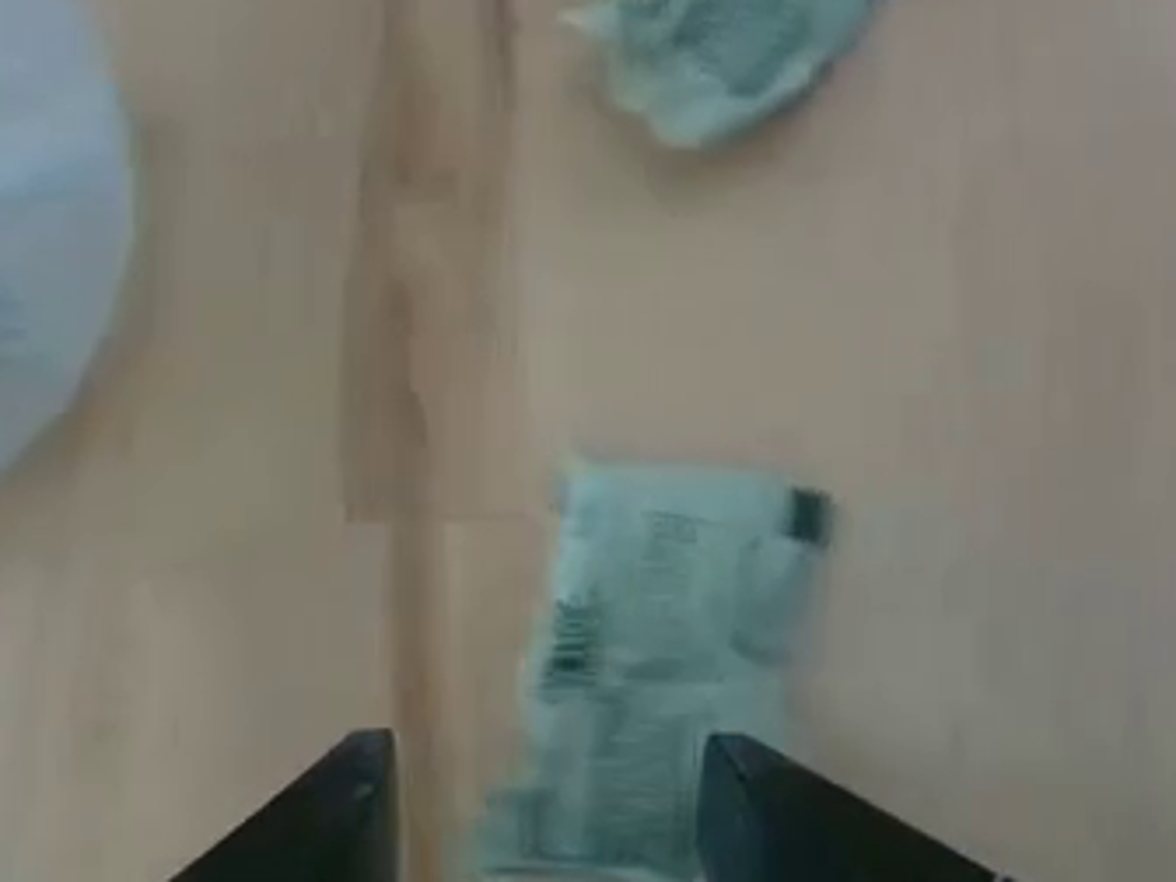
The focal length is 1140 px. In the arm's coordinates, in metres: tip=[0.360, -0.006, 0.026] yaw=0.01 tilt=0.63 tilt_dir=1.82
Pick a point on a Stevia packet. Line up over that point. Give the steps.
Stevia packet: pixel (645, 673)
Going straight down, the gripper lands at: (560, 787)
Gap right in the image ≈ 0.009 m
Gap up in the image ≈ 0.013 m
Image right, in the arm's axes = (cos(yaw), sin(yaw)) = (cos(0.01), sin(0.01)) = (1.000, 0.010)
Image up, in the arm's axes = (-sin(yaw), cos(yaw)) = (-0.010, 1.000)
Move = gap right * image right + gap up * image up = 0.009 * (1.000, 0.010) + 0.013 * (-0.010, 1.000) = (0.009, 0.013) m
New position = tip + move = (0.360, -0.006) + (0.009, 0.013) = (0.369, 0.007) m
Distance to move = sqrt(0.009^2 + 0.013^2) = 0.016 m
Already lined up (within 0.02 m)? 0.016 < 0.02, so yes
